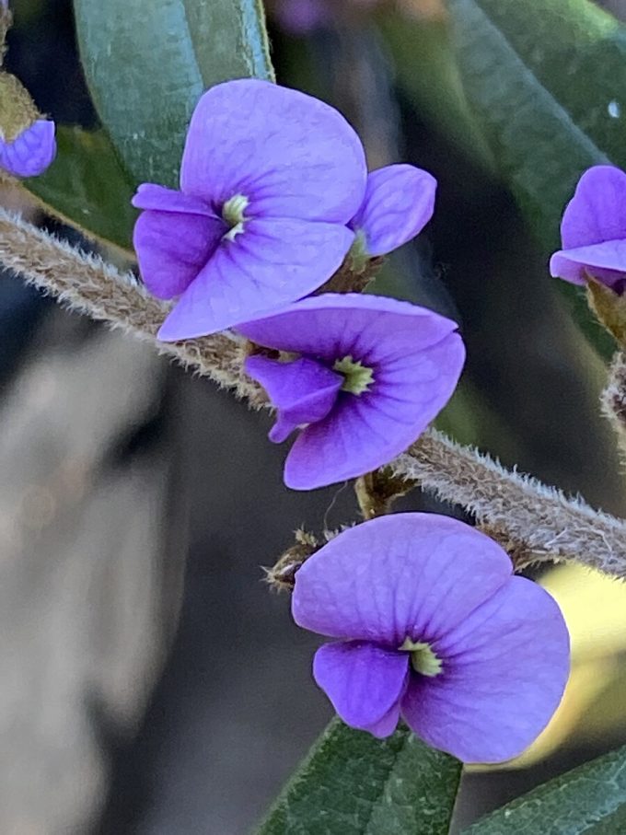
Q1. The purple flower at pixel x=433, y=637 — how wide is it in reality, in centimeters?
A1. My estimate is 1.3 cm.

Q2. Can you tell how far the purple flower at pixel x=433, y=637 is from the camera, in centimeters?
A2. That's 7.4 cm.

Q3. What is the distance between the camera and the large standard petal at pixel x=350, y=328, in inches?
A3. Looks like 2.7 in.

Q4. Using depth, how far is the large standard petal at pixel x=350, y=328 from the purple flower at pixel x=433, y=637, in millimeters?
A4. About 15 mm apart.

